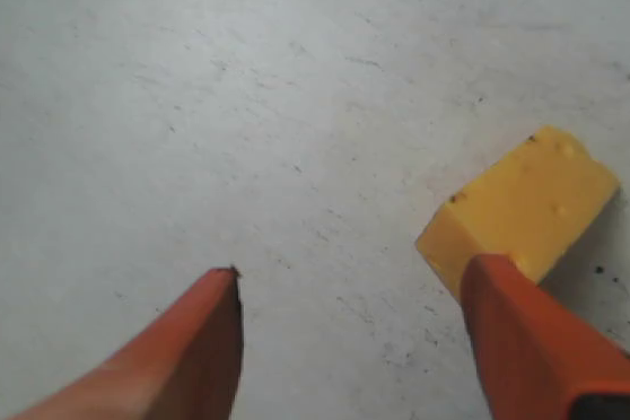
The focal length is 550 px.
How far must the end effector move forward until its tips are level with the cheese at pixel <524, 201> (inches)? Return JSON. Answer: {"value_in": 2}
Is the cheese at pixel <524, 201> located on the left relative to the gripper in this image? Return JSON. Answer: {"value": false}
